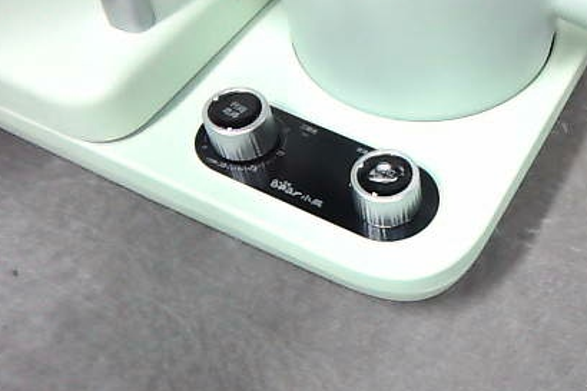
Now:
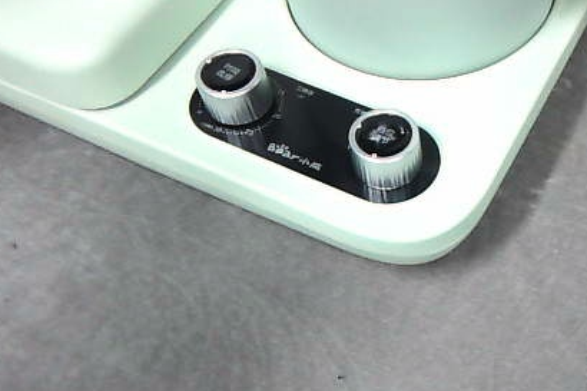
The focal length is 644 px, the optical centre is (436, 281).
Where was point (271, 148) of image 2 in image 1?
[274, 184]
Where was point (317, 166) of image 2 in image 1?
[318, 203]
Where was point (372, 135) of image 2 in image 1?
[374, 175]
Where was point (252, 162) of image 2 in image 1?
[254, 197]
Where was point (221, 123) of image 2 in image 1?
[225, 159]
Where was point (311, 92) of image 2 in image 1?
[315, 130]
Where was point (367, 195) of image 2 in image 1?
[366, 232]
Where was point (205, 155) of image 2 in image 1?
[208, 189]
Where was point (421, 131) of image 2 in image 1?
[421, 171]
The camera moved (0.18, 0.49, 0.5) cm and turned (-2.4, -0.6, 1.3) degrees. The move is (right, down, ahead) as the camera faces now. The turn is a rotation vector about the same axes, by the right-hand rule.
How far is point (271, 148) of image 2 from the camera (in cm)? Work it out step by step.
Same point in image 1: (274, 184)
Lens distortion: small
Corrected for the turn = (274, 184) rotated by (2.4, 0.6, -1.3) degrees = (278, 160)
Disparity in y = 160 − 148 = 12 px
Pixels from centre = 160 − 281 = -121 px
Depth = (focal length × move down − pixels from centre × move ahead) ÷ disparity = (644 × 0.49 − (-121) × 0.5) ÷ 12 = (315.56 − (-60.5)) ÷ 12 = 376.06 ÷ 12 = 31.3 cm
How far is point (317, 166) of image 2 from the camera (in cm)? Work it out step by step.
Same point in image 1: (318, 203)
Lens distortion: small
Corrected for the turn = (318, 203) rotated by (2.4, 0.6, -1.3) degrees = (322, 178)
Disparity in y = 178 − 166 = 12 px
Pixels from centre = 178 − 281 = -103 px
Depth = (focal length × move down − pixels from centre × move ahead) ÷ disparity = (644 × 0.49 − (-103) × 0.5) ÷ 12 = (315.56 − (-51.5)) ÷ 12 = 367.06 ÷ 12 = 30.6 cm
